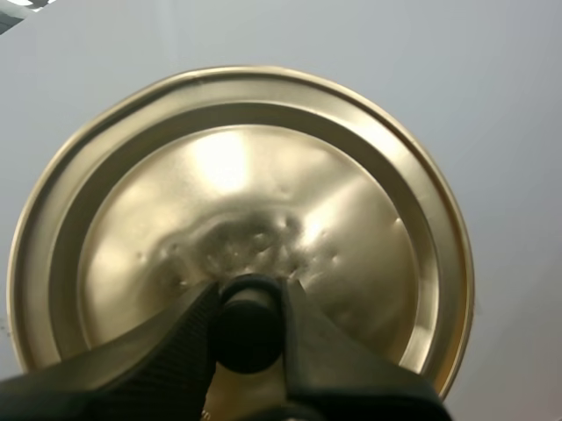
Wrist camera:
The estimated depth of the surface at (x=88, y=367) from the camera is 6.6 centimetres.
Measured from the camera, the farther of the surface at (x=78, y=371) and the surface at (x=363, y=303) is the surface at (x=363, y=303).
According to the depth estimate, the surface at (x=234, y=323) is 11.1 centimetres from the camera.
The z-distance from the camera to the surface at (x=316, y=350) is 7.1 centimetres.
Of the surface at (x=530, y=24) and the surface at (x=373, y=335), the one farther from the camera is the surface at (x=530, y=24).
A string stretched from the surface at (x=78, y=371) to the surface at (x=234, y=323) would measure 5.1 centimetres.
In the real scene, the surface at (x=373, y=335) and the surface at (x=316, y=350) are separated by 7.6 centimetres, point to point.
